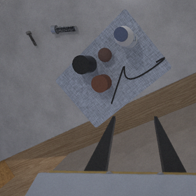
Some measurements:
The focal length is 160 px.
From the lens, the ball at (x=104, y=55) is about 0.45 meters away.
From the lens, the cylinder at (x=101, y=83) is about 0.47 meters away.
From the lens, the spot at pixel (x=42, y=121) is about 0.64 meters away.
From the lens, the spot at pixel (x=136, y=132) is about 1.26 meters away.
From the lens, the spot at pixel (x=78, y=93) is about 0.55 meters away.
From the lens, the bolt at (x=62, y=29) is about 0.50 meters away.
